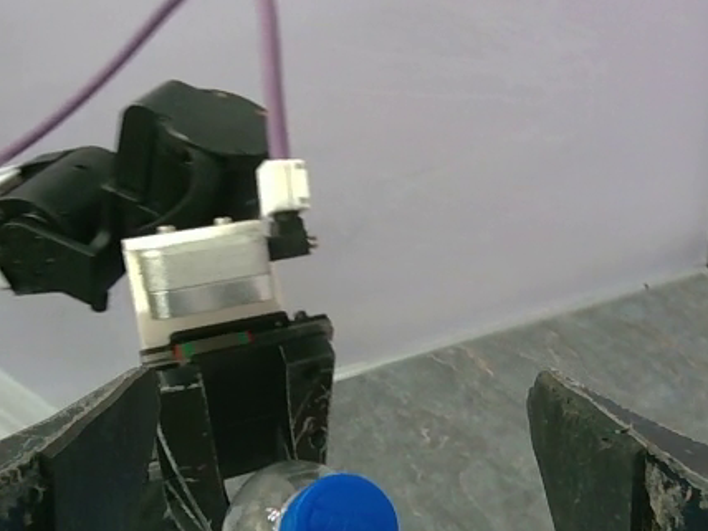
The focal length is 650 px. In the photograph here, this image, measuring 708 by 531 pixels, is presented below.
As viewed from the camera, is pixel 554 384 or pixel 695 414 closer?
pixel 554 384

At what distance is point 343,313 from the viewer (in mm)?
848

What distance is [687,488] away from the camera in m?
0.080

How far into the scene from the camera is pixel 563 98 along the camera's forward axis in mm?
767

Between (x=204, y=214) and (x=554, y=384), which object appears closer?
(x=554, y=384)

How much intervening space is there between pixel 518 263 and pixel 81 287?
0.642m

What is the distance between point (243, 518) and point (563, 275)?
74.1 cm

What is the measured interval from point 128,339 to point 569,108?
0.606 metres

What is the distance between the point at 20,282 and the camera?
347mm

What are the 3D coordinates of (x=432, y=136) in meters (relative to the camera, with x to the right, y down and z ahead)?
(0.091, -0.148, 0.759)

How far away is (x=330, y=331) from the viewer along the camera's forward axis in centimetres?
27.3

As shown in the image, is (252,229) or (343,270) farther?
(343,270)

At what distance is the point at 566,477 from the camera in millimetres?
123

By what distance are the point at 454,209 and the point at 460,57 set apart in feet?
0.591

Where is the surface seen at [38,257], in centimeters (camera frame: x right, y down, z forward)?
(-16.1, -0.4, 33.0)

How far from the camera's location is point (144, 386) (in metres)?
0.140

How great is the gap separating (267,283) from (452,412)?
1.749ft

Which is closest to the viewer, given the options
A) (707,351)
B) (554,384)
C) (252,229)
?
(554,384)

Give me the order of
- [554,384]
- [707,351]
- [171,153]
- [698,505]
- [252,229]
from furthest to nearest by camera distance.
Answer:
[707,351]
[171,153]
[252,229]
[554,384]
[698,505]

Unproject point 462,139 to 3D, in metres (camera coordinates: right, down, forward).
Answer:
(0.126, -0.146, 0.767)

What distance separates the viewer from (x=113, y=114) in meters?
0.678

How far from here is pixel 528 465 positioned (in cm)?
62.9

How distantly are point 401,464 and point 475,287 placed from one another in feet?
0.964
